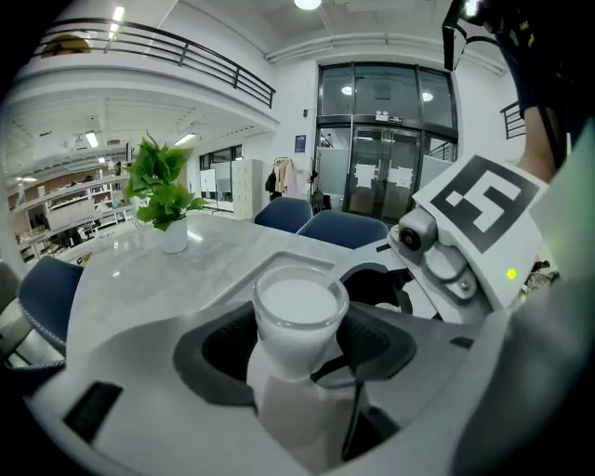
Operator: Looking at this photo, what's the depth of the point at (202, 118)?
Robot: Approximately 2.39 meters.
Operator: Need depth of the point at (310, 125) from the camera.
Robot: Looks like 2.94 meters.
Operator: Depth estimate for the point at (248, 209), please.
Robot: 3.99 meters, roughly.
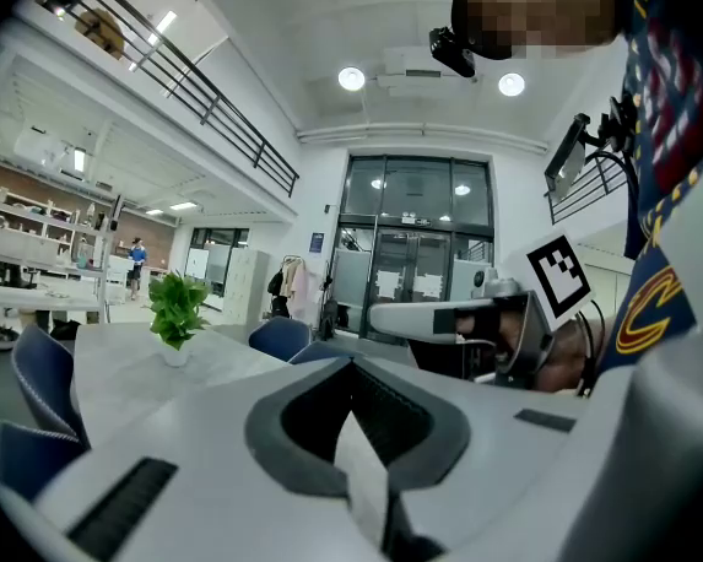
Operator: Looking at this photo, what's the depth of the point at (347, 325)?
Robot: Approximately 4.02 meters.
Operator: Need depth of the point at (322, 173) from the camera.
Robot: Looks like 4.15 meters.
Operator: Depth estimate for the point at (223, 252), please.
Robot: 4.86 meters, roughly.
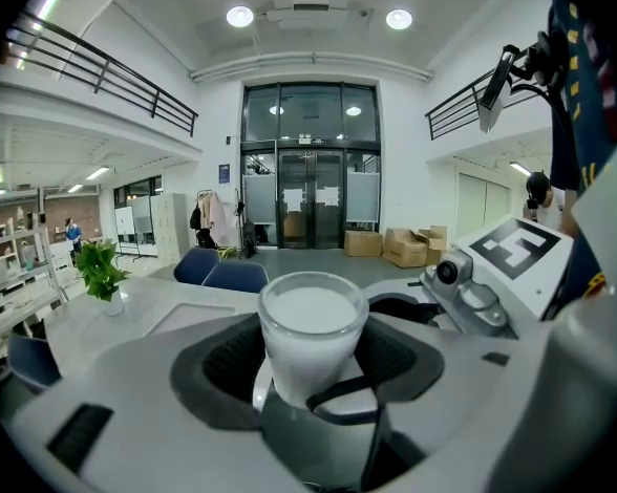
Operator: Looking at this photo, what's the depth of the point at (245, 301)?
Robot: Approximately 0.62 meters.
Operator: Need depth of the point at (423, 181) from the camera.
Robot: Looks like 3.26 meters.
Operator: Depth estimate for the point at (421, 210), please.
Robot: 3.44 meters, roughly.
